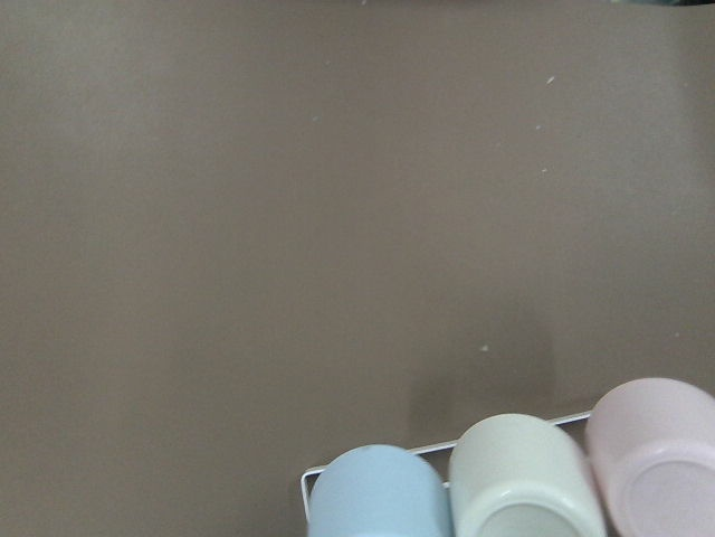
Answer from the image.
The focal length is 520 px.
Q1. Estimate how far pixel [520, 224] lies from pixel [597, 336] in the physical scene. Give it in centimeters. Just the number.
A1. 9.6

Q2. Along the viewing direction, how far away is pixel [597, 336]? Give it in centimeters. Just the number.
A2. 36.9

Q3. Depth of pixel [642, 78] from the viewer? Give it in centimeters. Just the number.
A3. 39.9

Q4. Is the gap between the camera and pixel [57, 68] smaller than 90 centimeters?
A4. yes

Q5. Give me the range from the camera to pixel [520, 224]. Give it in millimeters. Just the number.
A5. 381

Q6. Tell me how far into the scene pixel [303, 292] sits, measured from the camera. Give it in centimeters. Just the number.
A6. 37.3

